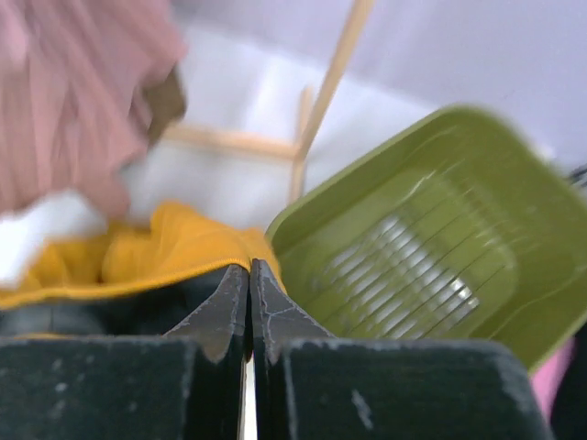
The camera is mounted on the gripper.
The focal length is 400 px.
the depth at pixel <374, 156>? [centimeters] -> 47.1 centimeters
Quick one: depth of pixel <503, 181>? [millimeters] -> 569 millimeters
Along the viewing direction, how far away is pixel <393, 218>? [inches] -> 24.1 inches
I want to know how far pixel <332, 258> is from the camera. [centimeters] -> 57.3 centimeters
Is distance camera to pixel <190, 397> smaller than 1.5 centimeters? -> no
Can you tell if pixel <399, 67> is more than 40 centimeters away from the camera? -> yes
